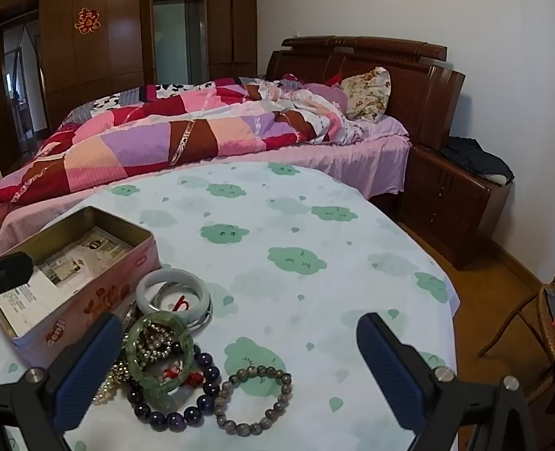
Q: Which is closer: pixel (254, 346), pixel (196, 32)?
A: Pixel (254, 346)
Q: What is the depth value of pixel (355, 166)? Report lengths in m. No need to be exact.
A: 1.2 meters
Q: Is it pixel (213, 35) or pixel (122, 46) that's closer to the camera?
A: Pixel (122, 46)
